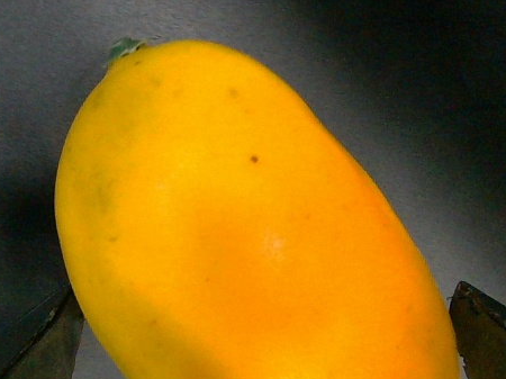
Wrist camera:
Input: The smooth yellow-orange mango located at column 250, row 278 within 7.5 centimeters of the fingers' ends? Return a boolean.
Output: true
